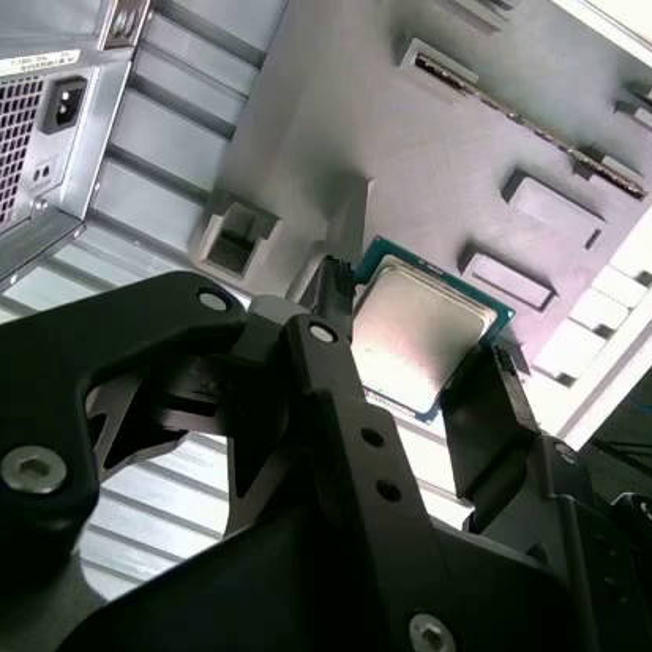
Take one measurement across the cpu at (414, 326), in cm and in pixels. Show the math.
True size ≈ 3.5 cm
Endpoints: (375, 394), (446, 272)
Size in the image = √((446 − 375)² + (394 − 272)²) = 141 px
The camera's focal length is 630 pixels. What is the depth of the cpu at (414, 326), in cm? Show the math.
Depth = focal length × true size / size in the image = 630 × 3.5 / 141 = 15.6 cm
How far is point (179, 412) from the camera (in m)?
0.111
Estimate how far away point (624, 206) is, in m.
0.343
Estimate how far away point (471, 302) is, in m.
0.156
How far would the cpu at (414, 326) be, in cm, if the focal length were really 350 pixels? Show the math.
Depth = focal length × true size / size in the image = 350 × 3.5 / 141 = 8.7 cm
